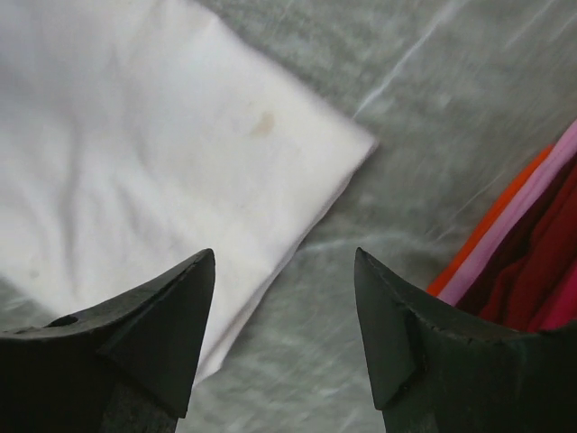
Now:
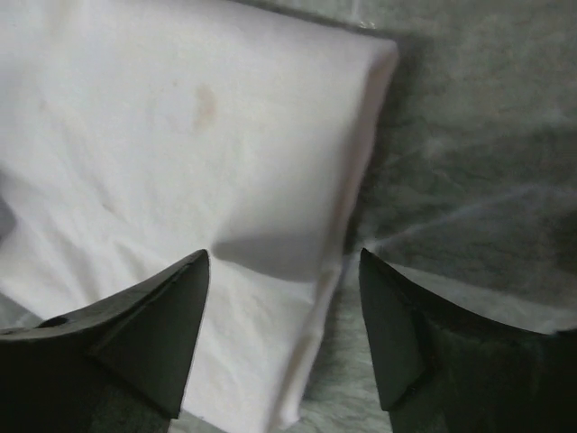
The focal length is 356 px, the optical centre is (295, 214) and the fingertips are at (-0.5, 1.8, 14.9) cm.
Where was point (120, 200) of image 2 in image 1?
[156, 158]
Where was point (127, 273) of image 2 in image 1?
[122, 221]
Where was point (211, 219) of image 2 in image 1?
[230, 195]
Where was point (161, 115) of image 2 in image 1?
[229, 116]
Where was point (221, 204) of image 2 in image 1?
[243, 187]
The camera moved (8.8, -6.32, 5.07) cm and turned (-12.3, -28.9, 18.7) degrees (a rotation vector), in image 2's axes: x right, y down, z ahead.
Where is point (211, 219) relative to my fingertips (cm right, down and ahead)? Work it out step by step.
Match in image 1: (230, 195)
Lens distortion: small
Without the rotation = (230, 195) rotated by (12.3, 28.9, -18.7) degrees = (396, 107)
Shift in x = 396 − 211 = 185 px
Pixels from centre = 396 − 295 = 101 px
Depth = (focal length × move right − pixels from centre × move ahead) / shift = (356 × 8.8 − 101 × 5.07) / 185 = (3132.8 − 512.07) / 185 = 2620.73 / 185 = 14.2 cm
Right of the camera = (x − centre x) × depth / focal length = (211 − 295) × 14.2 / 356 = -3.4 cm
Down from the camera = (y − centre y) × depth / focal length = (219 − 214) × 14.2 / 356 = 0.2 cm
From the fingertips = (right, down, depth) − fingertips = (-3.4, 0.2, 14.2) − (-0.5, 1.8, 14.9) = (-2.9, -1.6, -0.7) cm
Would closing now pinch that exact spot? maybe
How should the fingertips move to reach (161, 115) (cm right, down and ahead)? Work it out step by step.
Match in image 1: (229, 116)
Lens distortion: small
Without the rotation = (229, 116) rotated by (12.3, 28.9, -18.7) degrees = (367, 24)
Shift in x = 367 − 161 = 206 px
Pixels from centre = 367 − 295 = 72 px
Depth = (focal length × move right − pixels from centre × move ahead) / shift = (356 × 8.8 − 72 × 5.07) / 206 = (3132.8 − 365.04) / 206 = 2767.76 / 206 = 13.4 cm
Right of the camera = (x − centre x) × depth / focal length = (161 − 295) × 13.4 / 356 = -5.0 cm
Down from the camera = (y − centre y) × depth / focal length = (115 − 214) × 13.4 / 356 = -3.7 cm
From the fingertips = (right, down, depth) − fingertips = (-5.0, -3.7, 13.4) − (-0.5, 1.8, 14.9) = (-4.5, -5.5, -1.5) cm
Would closing now pinch that exact spot? no
